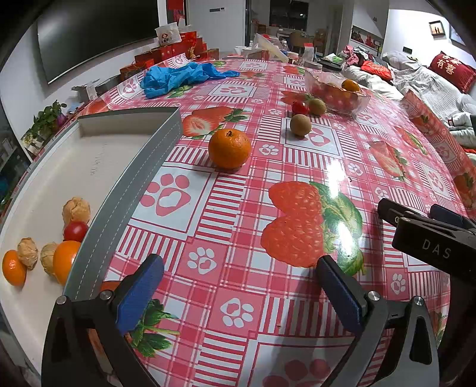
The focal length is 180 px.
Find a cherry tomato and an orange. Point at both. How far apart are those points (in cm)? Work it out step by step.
Cherry tomato: pixel (300, 108), depth ≈ 21.7 cm
Orange: pixel (228, 145), depth ≈ 14.3 cm
Gap in the image plane ≈ 12.4 cm
Depth gap = 21.7 - 14.3 = 7.4 cm
Total distance = √(gap in the image plane² + depth gap²) = √(12.4² + 7.4²) = 14.4 cm
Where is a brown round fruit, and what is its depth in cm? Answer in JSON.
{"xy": [300, 124], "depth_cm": 18.4}
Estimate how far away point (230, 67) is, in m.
0.41
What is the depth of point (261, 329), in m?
0.09
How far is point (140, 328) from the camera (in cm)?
8.4
